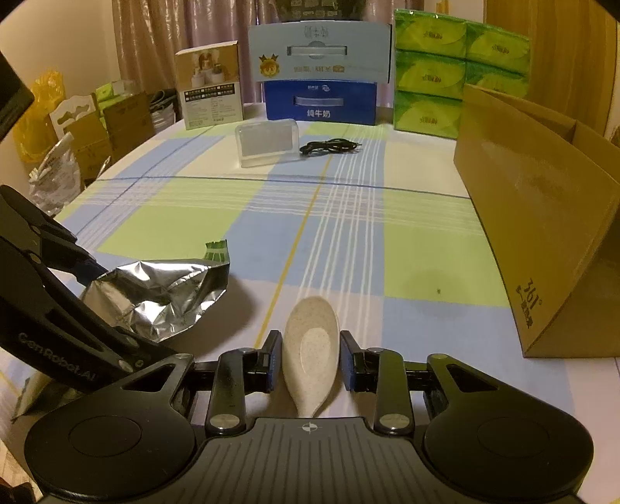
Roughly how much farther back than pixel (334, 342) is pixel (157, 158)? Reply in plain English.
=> The distance from the camera to pixel (157, 158) minus the distance to pixel (334, 342) comes out to 30.2 centimetres.
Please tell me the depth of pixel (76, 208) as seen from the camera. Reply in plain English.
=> In camera coordinates, pixel (76, 208) has a depth of 34.4 centimetres.
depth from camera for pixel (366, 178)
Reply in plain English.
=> From the lens, pixel (366, 178) is about 34.4 centimetres away.
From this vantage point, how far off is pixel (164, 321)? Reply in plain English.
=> The depth at pixel (164, 321) is 15.1 centimetres.
